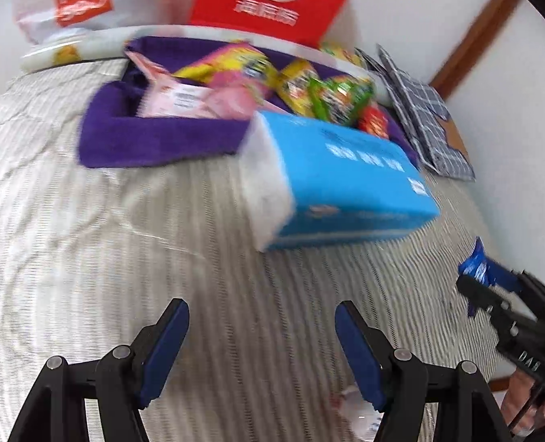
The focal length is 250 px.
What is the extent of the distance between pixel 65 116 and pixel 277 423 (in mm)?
318

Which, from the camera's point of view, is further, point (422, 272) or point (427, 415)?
point (422, 272)

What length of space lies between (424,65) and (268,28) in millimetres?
515

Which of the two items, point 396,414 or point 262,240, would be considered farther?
point 262,240

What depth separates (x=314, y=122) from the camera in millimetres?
170

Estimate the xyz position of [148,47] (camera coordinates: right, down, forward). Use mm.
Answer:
(-154, -227, 230)

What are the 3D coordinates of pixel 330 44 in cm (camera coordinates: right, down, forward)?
(12.3, -37.3, 41.5)

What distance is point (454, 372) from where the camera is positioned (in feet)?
0.194

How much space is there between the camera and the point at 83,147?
0.142 meters

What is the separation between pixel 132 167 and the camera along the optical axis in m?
0.166

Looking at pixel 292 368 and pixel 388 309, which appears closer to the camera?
pixel 292 368

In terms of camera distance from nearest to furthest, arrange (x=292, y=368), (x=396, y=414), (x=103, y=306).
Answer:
(x=396, y=414) < (x=103, y=306) < (x=292, y=368)

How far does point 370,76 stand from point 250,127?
368 millimetres

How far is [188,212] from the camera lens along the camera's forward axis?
16.4cm

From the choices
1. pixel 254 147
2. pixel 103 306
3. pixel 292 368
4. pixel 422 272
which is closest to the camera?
pixel 103 306

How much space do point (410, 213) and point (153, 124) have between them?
0.196 m

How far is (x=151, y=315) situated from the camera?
0.120 m

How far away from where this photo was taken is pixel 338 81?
230 mm

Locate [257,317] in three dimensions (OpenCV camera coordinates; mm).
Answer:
(-9, 58, 142)

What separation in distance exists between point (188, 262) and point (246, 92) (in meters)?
0.123

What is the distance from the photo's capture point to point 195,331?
125 millimetres

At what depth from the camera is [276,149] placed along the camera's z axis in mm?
141

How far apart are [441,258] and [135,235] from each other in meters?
0.312
